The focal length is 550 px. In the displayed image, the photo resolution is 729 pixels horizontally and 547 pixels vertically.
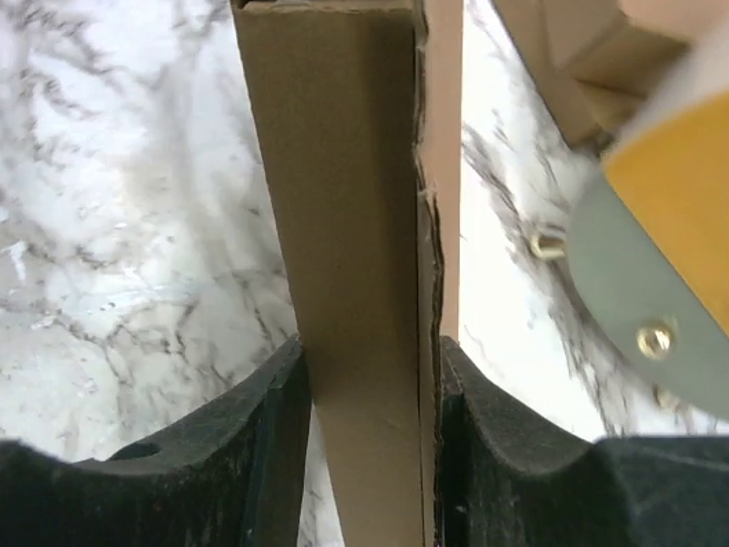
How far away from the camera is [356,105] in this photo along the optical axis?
0.303 ft

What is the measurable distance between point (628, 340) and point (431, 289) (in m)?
0.29

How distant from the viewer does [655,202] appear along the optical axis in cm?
27.4

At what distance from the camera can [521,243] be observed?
0.38 m

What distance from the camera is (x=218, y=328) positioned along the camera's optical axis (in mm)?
276

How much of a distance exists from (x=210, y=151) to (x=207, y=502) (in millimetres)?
262

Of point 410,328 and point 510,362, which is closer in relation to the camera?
point 410,328

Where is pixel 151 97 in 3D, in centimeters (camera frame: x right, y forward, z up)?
(-11.3, 29.4, 9.3)

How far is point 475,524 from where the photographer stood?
73 mm

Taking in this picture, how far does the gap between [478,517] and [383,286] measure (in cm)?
5.5

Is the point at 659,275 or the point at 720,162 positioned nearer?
the point at 720,162

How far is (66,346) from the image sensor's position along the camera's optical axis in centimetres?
24.7

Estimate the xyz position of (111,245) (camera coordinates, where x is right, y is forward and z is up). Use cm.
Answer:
(-12.1, 26.6, 1.3)

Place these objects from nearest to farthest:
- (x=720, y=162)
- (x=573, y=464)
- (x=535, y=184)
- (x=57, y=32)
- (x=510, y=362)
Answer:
(x=573, y=464) < (x=720, y=162) < (x=57, y=32) < (x=510, y=362) < (x=535, y=184)

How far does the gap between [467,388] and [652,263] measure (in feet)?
0.81

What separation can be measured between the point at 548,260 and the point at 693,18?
20.2cm

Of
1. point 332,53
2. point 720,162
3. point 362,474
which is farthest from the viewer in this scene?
point 720,162

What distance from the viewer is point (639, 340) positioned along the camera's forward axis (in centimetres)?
32.3

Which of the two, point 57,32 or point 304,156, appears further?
point 57,32

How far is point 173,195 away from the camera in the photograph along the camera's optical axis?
0.933 ft

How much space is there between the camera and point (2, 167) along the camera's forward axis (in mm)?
256

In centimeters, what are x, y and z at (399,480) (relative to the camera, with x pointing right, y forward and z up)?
(1.0, 15.8, -6.0)
